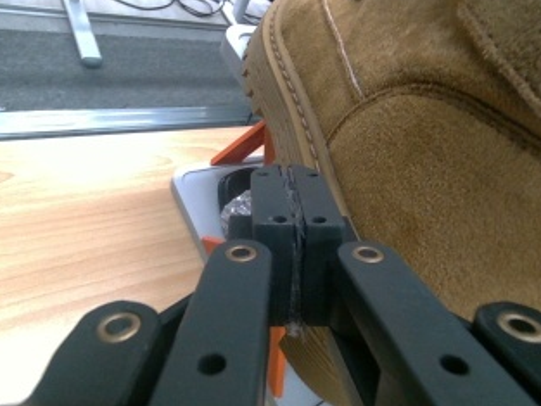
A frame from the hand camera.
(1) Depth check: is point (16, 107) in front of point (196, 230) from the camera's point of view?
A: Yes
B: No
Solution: B
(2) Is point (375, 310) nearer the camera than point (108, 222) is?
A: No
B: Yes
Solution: B
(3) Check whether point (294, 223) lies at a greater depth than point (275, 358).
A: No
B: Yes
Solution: A
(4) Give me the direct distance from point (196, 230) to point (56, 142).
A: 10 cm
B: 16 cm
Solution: B
